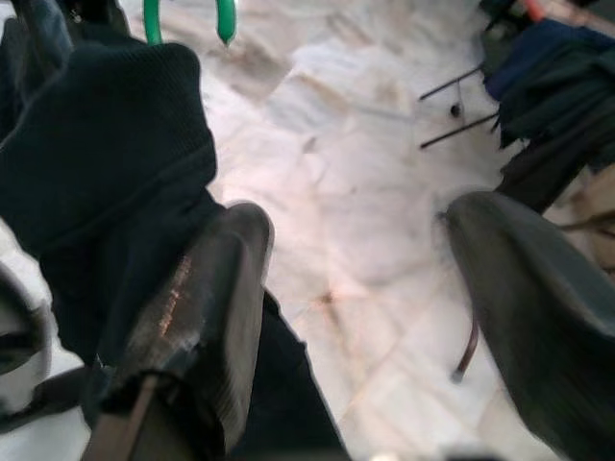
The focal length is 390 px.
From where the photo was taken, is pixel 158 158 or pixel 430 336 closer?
pixel 158 158

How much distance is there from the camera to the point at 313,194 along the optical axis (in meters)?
1.178

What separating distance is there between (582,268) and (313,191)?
1.128 metres

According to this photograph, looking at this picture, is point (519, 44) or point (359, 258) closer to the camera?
point (519, 44)

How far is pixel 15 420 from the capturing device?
624 mm

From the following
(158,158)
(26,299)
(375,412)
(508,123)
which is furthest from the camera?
(375,412)

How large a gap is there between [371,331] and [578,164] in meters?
0.580

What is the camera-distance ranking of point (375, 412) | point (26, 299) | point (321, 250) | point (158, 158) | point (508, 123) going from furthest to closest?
point (321, 250)
point (375, 412)
point (508, 123)
point (26, 299)
point (158, 158)

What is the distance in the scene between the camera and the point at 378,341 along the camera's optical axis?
96.8 centimetres

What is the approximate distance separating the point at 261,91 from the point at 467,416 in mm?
1168

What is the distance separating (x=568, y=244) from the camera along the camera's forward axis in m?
0.066

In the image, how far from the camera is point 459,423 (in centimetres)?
91.7

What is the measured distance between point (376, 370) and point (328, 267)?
281 mm

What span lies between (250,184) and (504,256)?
1066 mm

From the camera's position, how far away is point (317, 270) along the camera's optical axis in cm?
102.6

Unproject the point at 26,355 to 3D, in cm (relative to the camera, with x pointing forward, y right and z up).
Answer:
(43.8, -31.2, -14.4)

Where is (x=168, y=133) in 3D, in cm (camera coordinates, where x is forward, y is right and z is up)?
(10.8, -3.8, 2.6)

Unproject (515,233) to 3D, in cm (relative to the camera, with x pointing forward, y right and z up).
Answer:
(7.1, 3.8, -0.1)

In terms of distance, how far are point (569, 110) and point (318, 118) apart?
89.3 centimetres

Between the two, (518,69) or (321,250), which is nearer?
(518,69)

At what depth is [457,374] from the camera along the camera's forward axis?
975mm

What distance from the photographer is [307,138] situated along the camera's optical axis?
4.321ft

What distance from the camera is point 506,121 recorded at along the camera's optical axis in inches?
31.02
